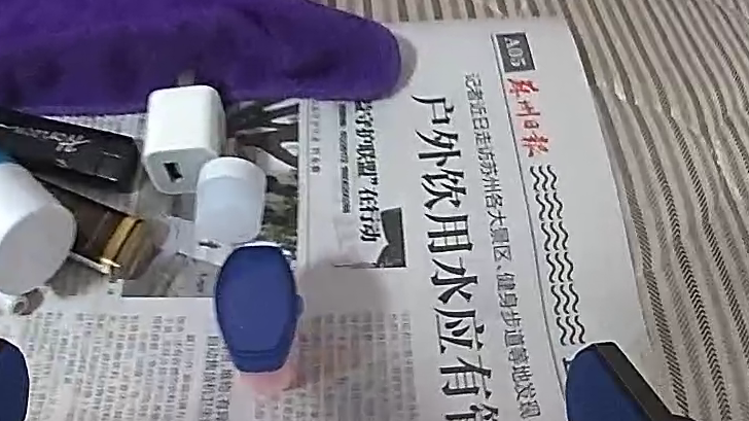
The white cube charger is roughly 1.1 inches across.
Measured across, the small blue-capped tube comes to 0.8 inches.
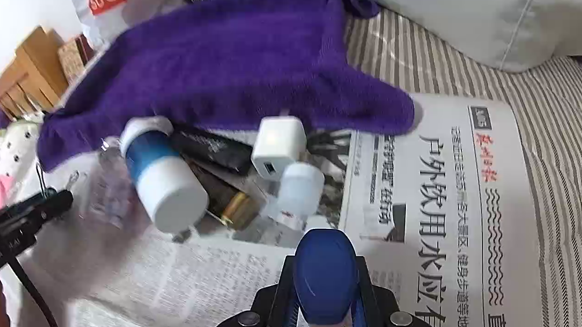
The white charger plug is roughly 1.1 inches across.
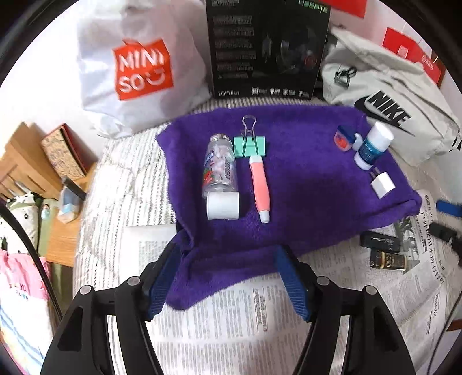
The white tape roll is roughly 1.2 inches across.
